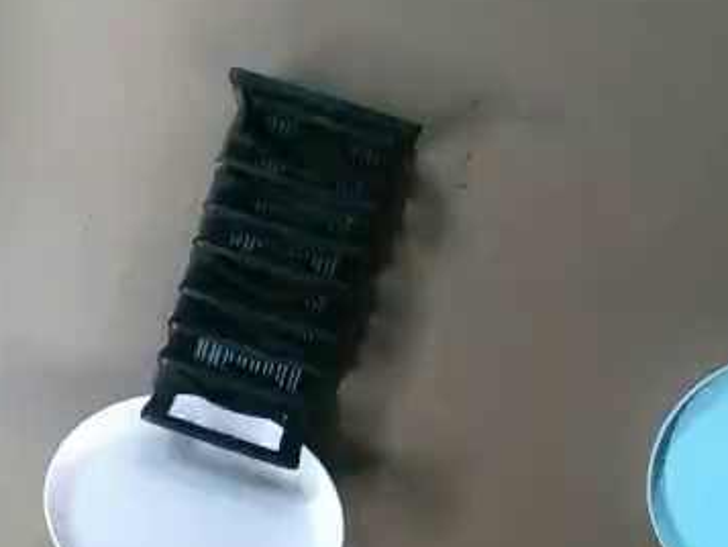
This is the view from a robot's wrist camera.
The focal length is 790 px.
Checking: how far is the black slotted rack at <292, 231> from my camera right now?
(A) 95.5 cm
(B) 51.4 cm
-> B
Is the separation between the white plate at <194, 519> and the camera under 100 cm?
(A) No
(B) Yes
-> B
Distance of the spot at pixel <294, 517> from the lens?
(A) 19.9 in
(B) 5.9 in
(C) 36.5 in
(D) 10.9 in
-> A
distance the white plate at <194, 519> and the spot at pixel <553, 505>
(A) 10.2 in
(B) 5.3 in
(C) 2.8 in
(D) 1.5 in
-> A
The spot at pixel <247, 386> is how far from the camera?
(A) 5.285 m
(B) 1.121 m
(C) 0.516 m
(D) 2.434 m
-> C
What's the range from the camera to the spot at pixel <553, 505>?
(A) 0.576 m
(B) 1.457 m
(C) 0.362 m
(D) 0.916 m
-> A
